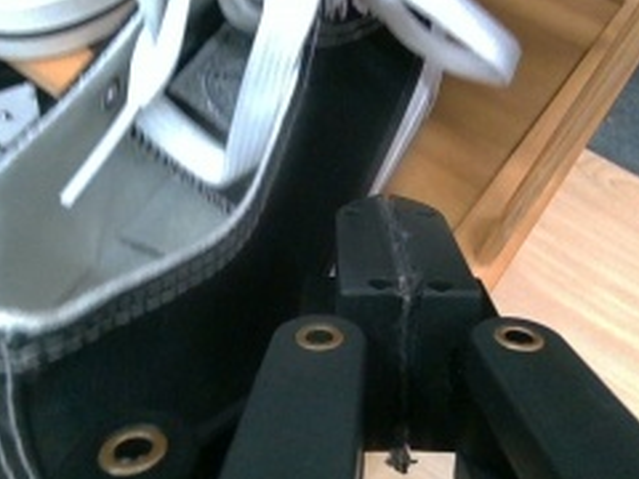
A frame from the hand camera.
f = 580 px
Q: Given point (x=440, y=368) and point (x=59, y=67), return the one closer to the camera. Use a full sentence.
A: Comparing how far point (x=440, y=368) and point (x=59, y=67) are from the camera, the nearer is point (x=440, y=368).
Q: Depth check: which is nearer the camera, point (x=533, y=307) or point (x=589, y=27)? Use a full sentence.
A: Of point (x=533, y=307) and point (x=589, y=27), nearest the camera position is point (x=589, y=27).
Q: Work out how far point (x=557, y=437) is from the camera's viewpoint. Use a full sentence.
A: From the lens, point (x=557, y=437) is about 56 mm away.
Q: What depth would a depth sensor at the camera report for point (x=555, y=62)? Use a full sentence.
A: Along the camera's viewing axis, point (x=555, y=62) is 240 mm out.
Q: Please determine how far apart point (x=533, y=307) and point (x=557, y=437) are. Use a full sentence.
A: As the crow flies, point (x=533, y=307) to point (x=557, y=437) is 358 mm.
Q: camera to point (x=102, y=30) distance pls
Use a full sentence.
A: Point (x=102, y=30) lies at roughly 214 mm from the camera.
